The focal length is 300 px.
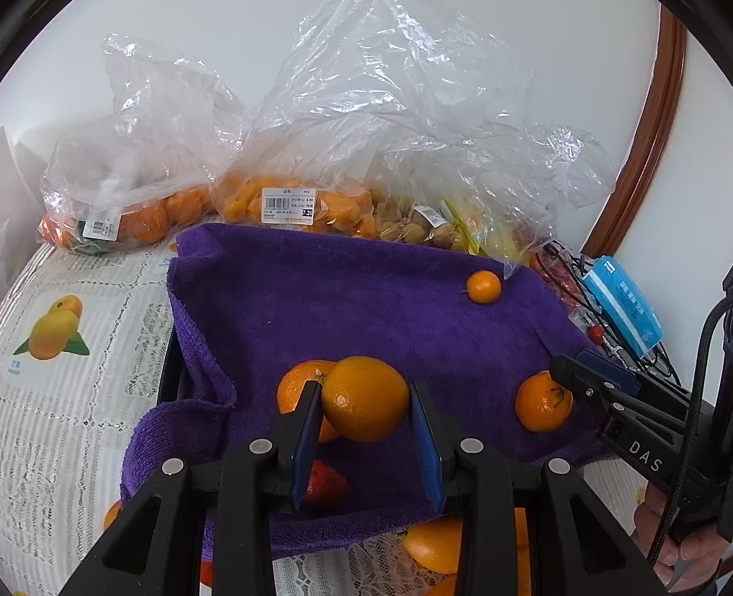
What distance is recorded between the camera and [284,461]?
2.70 inches

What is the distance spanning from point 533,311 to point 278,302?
0.817ft

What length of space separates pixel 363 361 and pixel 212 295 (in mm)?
118

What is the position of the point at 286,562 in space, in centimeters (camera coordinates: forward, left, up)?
(9.4, 3.7, -12.2)

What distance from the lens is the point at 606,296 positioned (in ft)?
1.093

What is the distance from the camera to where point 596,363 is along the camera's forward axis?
16.4cm

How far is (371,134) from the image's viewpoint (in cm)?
22.8

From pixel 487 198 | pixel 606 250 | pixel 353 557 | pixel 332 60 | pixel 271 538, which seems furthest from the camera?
pixel 606 250

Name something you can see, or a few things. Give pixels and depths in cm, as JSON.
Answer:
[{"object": "purple towel", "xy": [351, 307], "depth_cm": 23.0}, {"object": "small orange", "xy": [484, 287], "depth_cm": 26.9}, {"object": "small red fruit", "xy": [326, 484], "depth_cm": 11.0}]

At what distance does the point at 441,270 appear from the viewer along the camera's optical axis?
27.8 centimetres

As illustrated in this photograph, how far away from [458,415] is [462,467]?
0.389 feet

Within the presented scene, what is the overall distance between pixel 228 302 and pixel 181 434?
10.5 centimetres

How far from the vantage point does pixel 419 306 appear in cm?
25.3

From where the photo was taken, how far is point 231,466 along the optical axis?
63 mm

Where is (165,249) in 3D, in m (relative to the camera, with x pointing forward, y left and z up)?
(0.225, 0.182, 0.046)

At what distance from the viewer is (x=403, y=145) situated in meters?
0.241

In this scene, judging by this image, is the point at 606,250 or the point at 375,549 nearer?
the point at 375,549

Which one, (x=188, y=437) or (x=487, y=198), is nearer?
(x=188, y=437)
